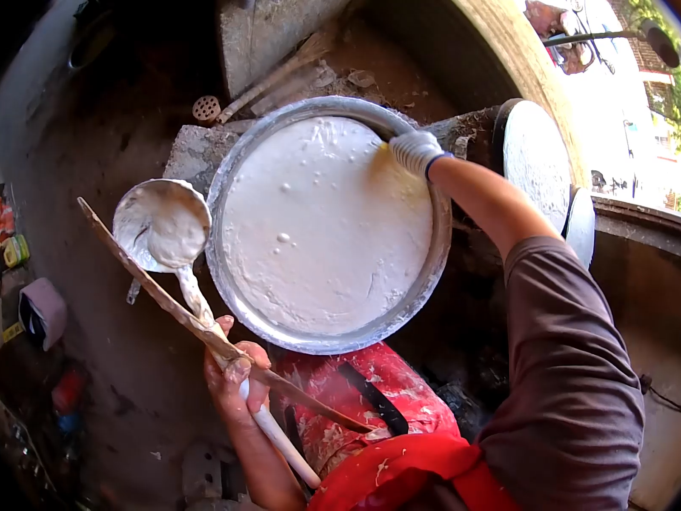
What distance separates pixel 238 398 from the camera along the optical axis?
216 mm

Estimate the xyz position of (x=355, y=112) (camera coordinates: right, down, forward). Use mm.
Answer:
(26, -281, 456)

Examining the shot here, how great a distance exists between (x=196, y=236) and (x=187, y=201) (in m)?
0.035

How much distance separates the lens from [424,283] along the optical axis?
59.8cm

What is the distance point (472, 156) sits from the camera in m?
0.496

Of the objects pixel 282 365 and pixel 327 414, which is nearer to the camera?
pixel 327 414

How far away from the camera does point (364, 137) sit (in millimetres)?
495

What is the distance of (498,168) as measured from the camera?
1.407 ft

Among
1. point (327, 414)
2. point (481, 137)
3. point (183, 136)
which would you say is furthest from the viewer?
point (183, 136)

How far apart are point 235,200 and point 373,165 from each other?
0.278 m

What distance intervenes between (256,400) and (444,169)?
0.378 meters

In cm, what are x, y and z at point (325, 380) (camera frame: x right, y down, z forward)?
(-3.8, 29.3, 56.4)

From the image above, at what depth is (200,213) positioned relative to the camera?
0.670ft

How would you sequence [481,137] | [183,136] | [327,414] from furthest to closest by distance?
1. [183,136]
2. [481,137]
3. [327,414]

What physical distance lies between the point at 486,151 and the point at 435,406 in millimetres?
527

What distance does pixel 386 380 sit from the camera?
0.512 meters

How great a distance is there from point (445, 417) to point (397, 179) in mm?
499

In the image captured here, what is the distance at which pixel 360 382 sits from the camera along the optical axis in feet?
1.580

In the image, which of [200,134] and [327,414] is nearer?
[327,414]

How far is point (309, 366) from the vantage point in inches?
24.35

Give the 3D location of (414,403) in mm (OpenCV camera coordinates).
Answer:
(138, 280, 422)

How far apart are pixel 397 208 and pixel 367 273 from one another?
156mm
